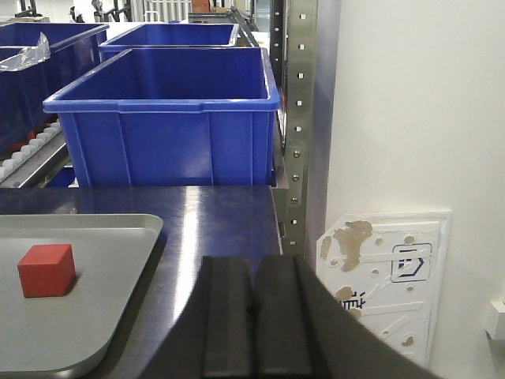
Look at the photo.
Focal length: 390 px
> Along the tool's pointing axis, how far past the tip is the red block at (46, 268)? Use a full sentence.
The forward offset of the red block at (46, 268) from the gripper's fingertips along the gripper's axis is 8 in.
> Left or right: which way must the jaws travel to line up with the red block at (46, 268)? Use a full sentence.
With respect to the fingers, the red block at (46, 268) is located on the left.
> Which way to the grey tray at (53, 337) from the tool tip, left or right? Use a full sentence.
The lateral correction needed for the grey tray at (53, 337) is to the left.
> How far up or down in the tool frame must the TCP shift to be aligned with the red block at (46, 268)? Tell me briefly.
Move the gripper 5 in down.
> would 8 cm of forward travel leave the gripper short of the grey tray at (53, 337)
yep
